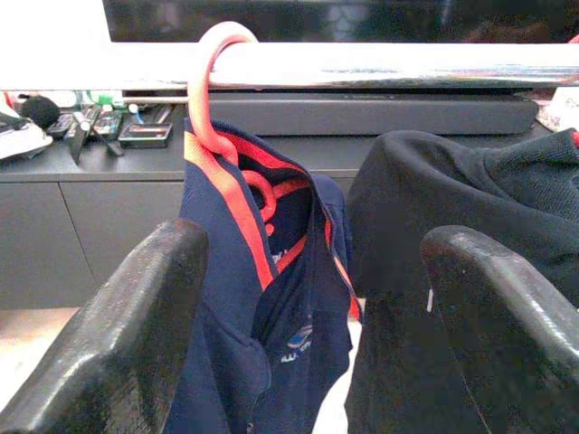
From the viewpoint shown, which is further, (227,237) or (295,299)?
(295,299)

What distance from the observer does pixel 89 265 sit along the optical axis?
76.8cm

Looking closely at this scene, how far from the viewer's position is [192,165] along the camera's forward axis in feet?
0.56

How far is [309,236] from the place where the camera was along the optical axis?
0.29m

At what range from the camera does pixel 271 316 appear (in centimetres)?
32.0

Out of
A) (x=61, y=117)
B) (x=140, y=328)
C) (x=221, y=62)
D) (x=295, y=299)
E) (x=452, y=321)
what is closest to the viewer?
(x=140, y=328)

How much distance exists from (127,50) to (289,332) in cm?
26.9

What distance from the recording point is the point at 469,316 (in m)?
0.08

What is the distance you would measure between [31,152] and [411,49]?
789mm

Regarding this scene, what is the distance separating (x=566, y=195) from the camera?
0.20m

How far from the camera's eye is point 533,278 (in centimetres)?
6.9

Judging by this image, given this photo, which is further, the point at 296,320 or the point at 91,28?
the point at 91,28

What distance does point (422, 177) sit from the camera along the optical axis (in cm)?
25.0

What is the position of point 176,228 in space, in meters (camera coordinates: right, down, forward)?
(-0.028, 0.003, 0.089)

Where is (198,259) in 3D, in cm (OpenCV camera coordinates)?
(-2.2, 1.0, 8.7)

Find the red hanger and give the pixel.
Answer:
(199, 88)

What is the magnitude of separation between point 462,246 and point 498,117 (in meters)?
0.86
